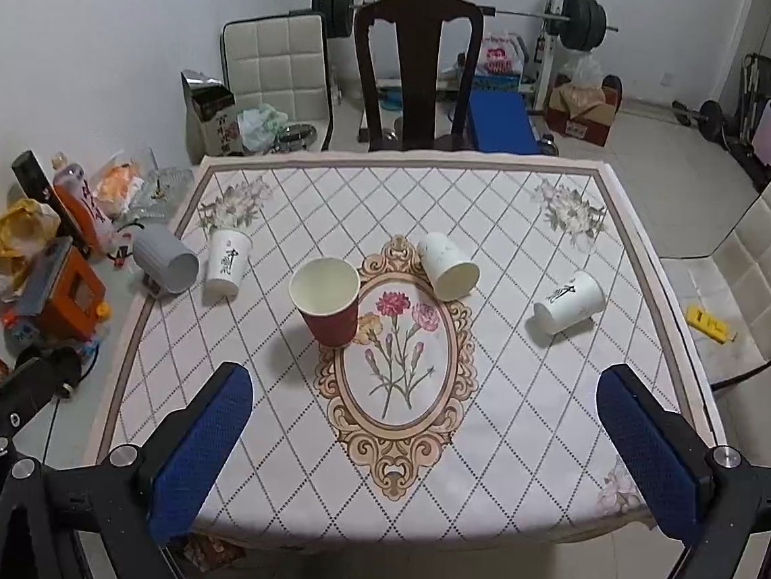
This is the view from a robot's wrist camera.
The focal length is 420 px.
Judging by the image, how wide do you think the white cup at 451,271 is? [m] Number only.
0.063
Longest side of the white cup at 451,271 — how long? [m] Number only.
0.105
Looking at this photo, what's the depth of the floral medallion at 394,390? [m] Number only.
0.522
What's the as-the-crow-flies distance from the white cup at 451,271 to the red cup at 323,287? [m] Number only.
0.180
